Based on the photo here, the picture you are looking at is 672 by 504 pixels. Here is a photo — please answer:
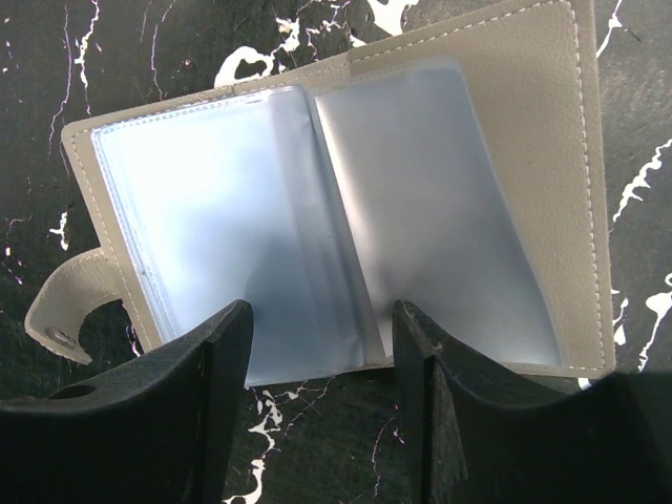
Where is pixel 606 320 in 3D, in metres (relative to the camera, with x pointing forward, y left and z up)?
(0.140, -0.085, -0.022)

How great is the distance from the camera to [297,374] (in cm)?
16.2

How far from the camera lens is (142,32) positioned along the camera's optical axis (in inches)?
5.92

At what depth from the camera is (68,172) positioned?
0.567 feet

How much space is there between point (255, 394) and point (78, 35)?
0.476ft

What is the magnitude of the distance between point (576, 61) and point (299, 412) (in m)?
0.152

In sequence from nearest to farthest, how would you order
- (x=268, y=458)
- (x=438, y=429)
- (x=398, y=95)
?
(x=438, y=429) → (x=398, y=95) → (x=268, y=458)

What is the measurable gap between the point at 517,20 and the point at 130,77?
12.4cm

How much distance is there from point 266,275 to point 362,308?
0.110ft

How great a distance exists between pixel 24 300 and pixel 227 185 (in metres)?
0.123

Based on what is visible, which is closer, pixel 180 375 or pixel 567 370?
pixel 180 375

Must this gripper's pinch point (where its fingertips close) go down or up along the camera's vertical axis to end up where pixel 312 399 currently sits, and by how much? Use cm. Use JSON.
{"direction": "down", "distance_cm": 3.8}

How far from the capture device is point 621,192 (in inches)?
5.12

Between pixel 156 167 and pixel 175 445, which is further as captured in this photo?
pixel 156 167

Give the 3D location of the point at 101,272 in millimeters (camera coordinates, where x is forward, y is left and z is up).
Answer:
(168, 86, -8)

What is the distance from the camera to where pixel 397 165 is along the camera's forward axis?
135mm

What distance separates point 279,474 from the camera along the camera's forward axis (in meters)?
0.192

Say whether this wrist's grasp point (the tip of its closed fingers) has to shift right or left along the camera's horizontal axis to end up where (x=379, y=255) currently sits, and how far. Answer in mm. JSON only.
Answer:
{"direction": "right", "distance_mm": 19}

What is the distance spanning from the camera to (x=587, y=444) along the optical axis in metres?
0.038

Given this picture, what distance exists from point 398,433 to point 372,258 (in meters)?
0.073

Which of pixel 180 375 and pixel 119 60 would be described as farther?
pixel 119 60

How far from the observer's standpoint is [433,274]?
0.142m

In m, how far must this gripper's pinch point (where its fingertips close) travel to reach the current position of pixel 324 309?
0.003

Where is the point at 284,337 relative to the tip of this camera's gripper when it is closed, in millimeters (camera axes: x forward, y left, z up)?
(7, 12, -10)

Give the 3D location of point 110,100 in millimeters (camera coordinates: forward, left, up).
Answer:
(160, 79, 53)

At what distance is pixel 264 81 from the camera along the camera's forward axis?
0.144m

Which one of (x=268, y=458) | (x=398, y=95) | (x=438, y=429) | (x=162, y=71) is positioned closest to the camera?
(x=438, y=429)
